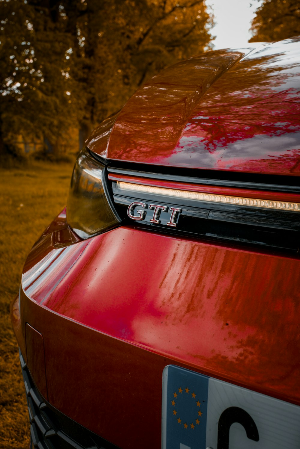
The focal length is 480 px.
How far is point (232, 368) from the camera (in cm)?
52.5
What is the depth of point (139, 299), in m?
0.597
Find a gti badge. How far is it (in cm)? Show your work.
Pixel: (154, 213)
Endpoints: (127, 209), (178, 217)
Apparent span = sqrt((178 - 127)**2 + (217 - 209)**2) = 52 px
True span ~ 7.0 cm
Depth = focal length * true span / apparent span = 480 * 7.0 / 52 = 64.6 cm
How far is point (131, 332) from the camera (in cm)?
58.5
